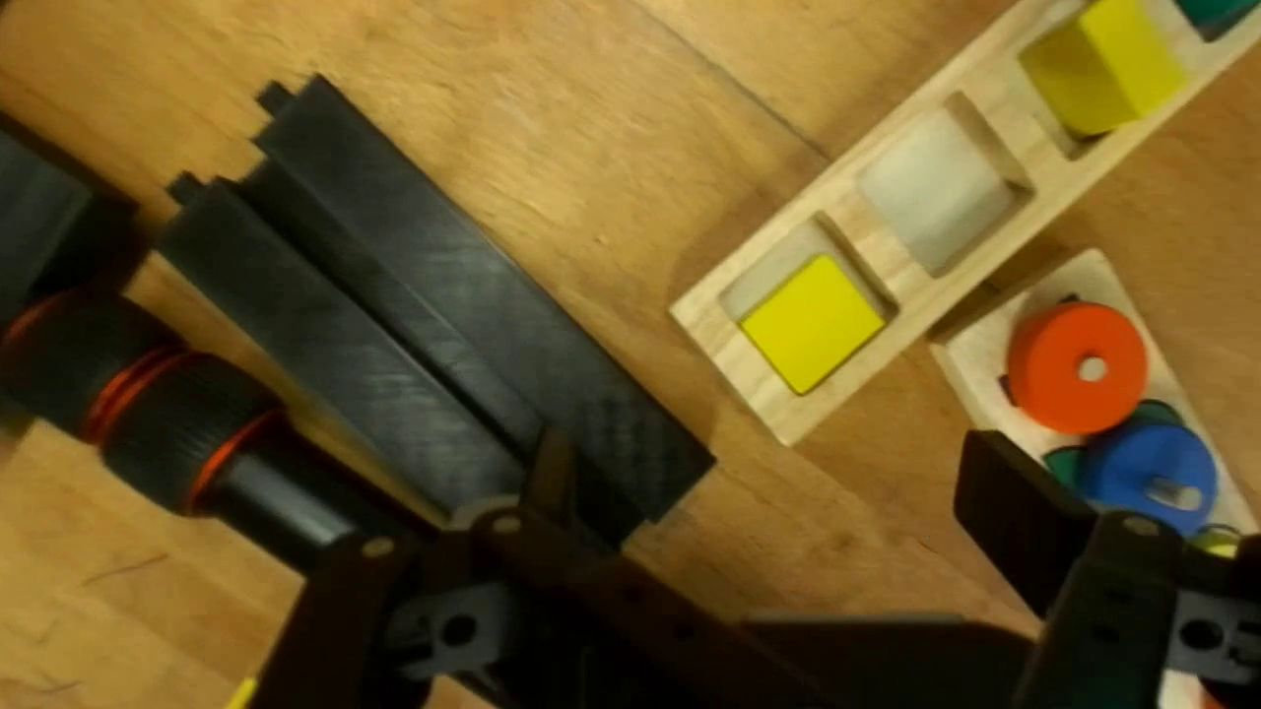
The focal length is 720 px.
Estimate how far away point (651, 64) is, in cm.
21.0
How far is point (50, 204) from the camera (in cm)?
17.6
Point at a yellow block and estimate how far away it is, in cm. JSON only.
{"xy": [812, 323], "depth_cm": 20.7}
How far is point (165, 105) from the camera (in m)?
0.204
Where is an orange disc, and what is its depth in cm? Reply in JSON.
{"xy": [1075, 355], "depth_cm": 20.3}
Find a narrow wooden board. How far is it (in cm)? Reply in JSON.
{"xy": [978, 90], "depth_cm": 20.3}
